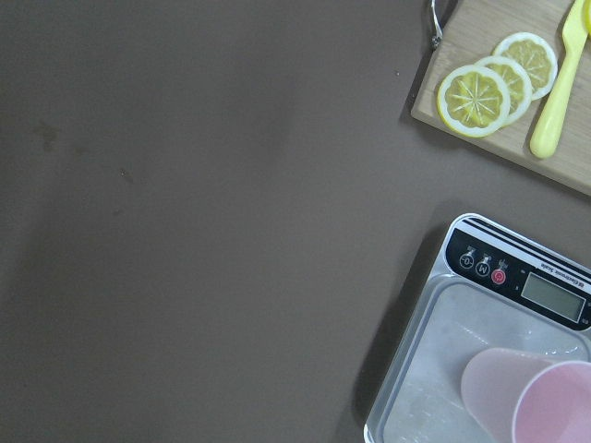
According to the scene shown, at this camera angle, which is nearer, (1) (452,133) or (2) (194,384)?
(2) (194,384)

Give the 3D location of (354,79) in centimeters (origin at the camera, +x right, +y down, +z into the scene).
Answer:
(4.9, -12.1, 36.1)

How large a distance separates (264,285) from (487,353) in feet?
0.572

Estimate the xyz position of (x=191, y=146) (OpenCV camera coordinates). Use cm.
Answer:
(-8.4, -6.3, 34.6)

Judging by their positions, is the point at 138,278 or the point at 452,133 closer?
the point at 138,278

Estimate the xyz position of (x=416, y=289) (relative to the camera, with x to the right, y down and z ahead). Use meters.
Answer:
(0.101, 0.055, 0.359)

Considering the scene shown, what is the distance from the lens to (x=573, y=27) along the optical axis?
359 mm

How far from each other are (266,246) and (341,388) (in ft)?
0.426

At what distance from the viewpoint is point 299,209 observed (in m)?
0.352

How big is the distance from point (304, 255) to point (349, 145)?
0.325ft

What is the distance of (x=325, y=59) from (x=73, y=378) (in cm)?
32.5

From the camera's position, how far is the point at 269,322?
1.134 ft

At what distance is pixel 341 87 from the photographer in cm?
36.0

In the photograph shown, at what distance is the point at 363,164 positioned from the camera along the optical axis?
0.359 meters

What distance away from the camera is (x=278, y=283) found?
0.348m

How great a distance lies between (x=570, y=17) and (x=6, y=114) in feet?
1.530

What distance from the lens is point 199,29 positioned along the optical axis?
350 mm

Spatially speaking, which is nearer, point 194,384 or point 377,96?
point 194,384

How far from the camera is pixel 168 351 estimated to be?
0.337 meters

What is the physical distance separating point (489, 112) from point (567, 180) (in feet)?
0.307

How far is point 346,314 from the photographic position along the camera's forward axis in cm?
35.2
